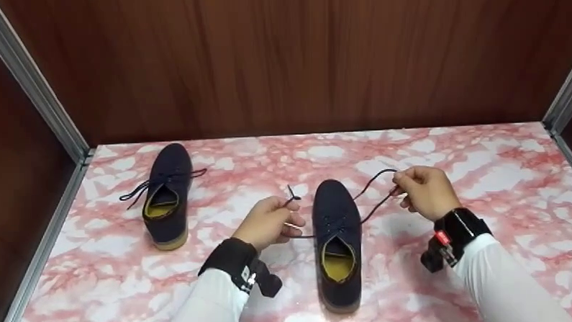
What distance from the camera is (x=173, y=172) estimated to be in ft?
2.59

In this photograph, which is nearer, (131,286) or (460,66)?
(131,286)

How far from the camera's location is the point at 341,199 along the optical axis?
758 millimetres

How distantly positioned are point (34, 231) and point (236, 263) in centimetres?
56.6

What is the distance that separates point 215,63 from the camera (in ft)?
2.65

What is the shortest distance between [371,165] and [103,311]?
1.971ft

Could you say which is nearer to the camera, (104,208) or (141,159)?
(104,208)

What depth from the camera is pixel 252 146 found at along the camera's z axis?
3.016 ft

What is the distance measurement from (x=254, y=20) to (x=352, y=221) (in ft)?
1.41

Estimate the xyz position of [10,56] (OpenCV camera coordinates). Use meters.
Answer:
(-0.538, -0.204, 0.732)

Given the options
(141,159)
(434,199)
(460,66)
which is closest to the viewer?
(434,199)

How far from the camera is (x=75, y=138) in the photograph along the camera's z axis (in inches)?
36.86

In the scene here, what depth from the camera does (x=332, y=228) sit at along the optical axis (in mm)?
672

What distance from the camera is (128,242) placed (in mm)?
775

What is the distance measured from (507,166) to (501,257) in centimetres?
42.5

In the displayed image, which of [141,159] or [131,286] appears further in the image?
[141,159]

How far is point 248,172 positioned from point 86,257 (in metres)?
0.36

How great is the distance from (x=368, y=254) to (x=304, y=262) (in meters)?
0.12

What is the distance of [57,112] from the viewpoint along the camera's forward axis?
2.857ft

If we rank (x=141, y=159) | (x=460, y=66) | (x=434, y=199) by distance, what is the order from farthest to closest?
(x=141, y=159) → (x=460, y=66) → (x=434, y=199)

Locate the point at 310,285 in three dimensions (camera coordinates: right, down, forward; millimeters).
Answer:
(44, 222, 698)

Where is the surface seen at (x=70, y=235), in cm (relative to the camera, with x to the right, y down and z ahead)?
(-44.3, 15.2, 79.5)

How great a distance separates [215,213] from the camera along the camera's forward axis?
0.81m
